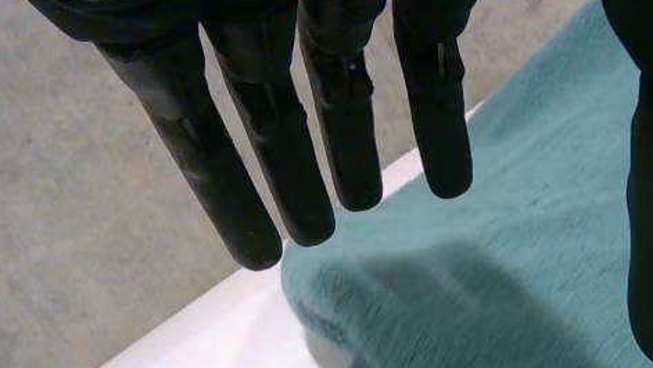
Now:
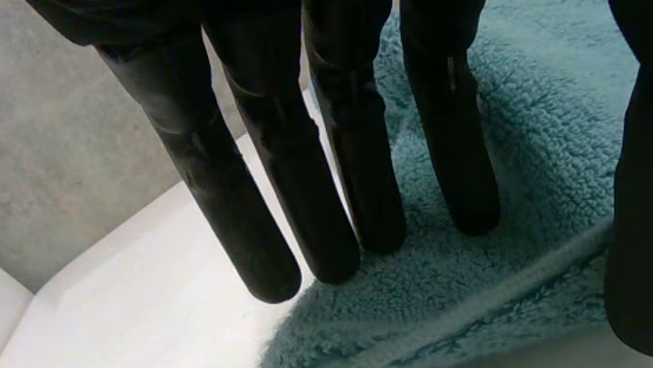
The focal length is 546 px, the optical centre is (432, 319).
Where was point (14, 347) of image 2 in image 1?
out of view
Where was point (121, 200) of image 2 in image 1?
[123, 329]
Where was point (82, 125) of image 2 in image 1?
[92, 261]
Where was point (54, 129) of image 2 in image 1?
[65, 266]
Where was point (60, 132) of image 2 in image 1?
[70, 268]
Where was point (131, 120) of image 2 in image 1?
[138, 255]
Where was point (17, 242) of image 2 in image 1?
out of view
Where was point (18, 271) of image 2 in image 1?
out of view
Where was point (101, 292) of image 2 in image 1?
out of view
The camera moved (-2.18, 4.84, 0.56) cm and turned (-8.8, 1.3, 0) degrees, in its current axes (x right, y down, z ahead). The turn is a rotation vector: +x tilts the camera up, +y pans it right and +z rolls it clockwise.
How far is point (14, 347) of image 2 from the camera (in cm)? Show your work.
Same point in image 1: out of view, so can't triangulate
Depth by eye ~ 43.7 cm
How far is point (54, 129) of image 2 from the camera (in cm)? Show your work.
Same point in image 1: (65, 266)
Lens distortion: small
Without the rotation = (65, 266) rotated by (8.8, -1.3, 0) degrees = (36, 178)
Disparity in y = 178 - 129 = 49 px
Pixels from centre = 178 - 319 = -141 px
Depth = (focal length * move down - pixels from centre * move ahead) / disparity = (546 * 4.84 - (-141) * 0.56) / 49 = (2642.64 - (-78.96)) / 49 = 2721.6 / 49 = 55.5 cm
